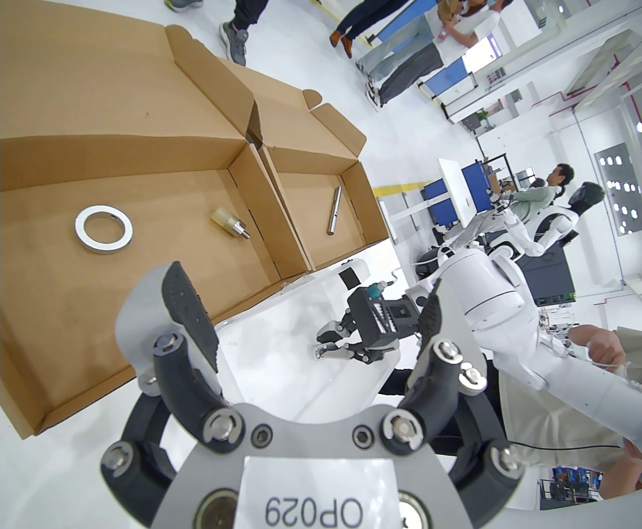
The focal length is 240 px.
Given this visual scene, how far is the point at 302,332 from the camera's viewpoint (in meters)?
0.406

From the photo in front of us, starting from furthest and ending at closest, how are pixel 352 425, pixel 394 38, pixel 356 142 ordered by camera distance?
pixel 394 38
pixel 356 142
pixel 352 425

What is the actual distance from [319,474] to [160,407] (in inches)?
2.26

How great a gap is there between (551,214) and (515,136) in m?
4.183

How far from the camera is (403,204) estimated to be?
247.7 cm

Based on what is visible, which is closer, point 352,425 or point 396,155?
point 352,425

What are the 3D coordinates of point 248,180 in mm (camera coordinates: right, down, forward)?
(-97, -135, 369)

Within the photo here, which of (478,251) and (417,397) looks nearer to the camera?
(417,397)

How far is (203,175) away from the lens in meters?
0.352

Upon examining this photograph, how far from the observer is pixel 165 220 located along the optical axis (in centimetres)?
29.7

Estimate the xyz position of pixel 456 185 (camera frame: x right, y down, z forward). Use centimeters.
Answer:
(123.3, -70.1, 198.7)

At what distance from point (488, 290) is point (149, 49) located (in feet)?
1.934

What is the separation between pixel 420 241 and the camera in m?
2.631

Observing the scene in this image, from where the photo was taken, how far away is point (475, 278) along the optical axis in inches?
12.24

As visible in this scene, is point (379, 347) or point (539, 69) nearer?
point (379, 347)

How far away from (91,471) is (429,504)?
0.960ft

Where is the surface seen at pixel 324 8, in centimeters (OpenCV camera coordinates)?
(15.5, -291.5, 249.9)

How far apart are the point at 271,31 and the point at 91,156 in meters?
2.237

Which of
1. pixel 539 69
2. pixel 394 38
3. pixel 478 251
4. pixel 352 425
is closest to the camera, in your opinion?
pixel 352 425

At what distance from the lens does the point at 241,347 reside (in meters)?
0.321

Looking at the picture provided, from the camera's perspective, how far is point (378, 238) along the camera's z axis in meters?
0.614

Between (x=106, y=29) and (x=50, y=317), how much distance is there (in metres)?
0.385

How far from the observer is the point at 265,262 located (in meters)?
0.386
